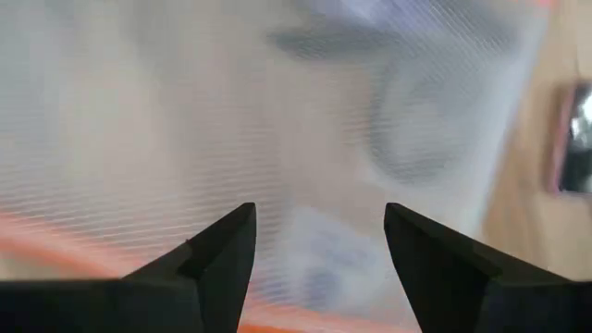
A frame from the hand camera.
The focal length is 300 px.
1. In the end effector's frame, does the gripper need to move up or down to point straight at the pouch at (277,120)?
up
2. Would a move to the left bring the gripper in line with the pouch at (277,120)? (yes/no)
yes
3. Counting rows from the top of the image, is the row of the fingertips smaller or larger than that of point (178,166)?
larger
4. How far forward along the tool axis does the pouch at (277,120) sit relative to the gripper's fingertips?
6.9 cm
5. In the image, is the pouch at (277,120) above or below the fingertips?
above
